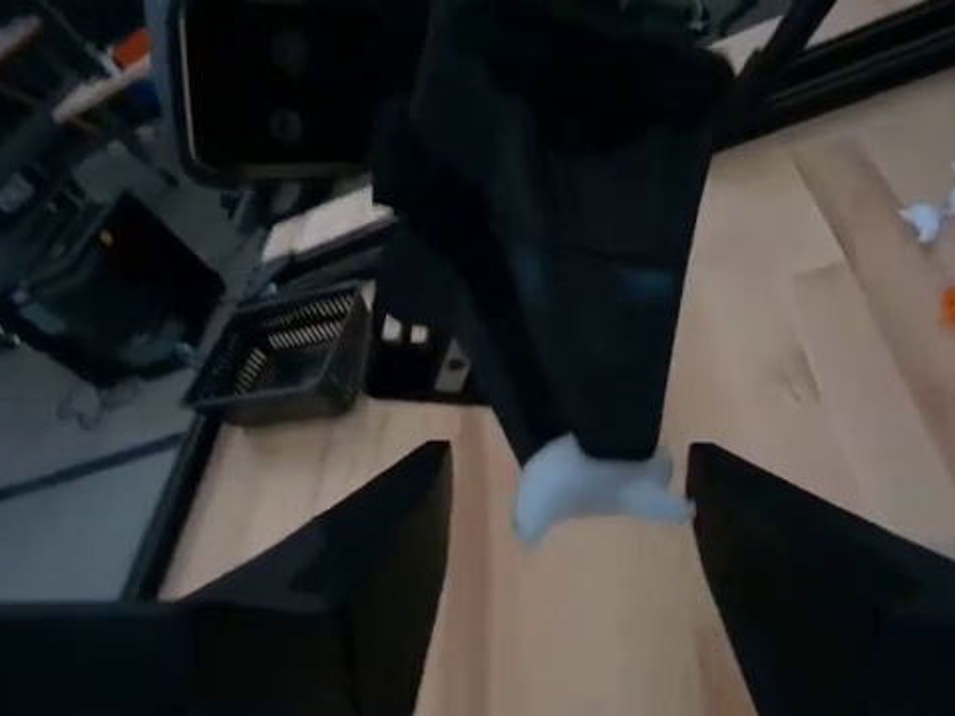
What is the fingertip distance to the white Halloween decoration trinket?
About 1.5 centimetres.
